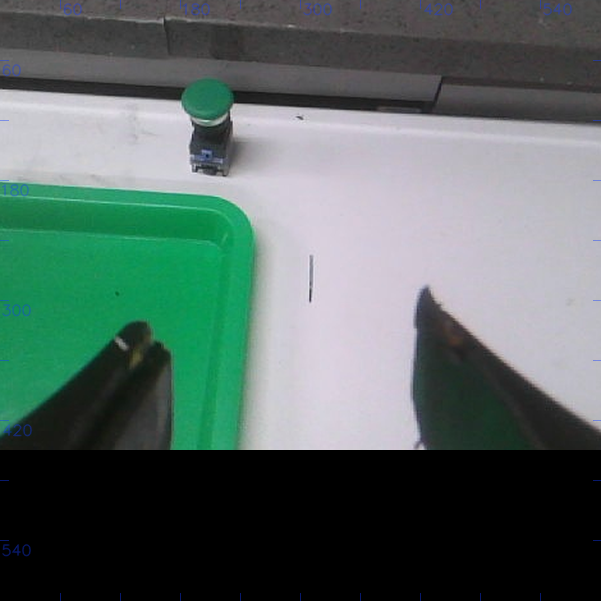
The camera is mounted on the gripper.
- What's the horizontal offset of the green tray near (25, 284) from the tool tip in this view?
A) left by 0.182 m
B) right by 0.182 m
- A
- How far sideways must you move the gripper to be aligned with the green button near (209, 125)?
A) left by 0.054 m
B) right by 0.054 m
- A
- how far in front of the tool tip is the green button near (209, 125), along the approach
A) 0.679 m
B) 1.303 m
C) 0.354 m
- C
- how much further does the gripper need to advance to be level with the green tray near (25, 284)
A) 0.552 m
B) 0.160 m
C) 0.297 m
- C
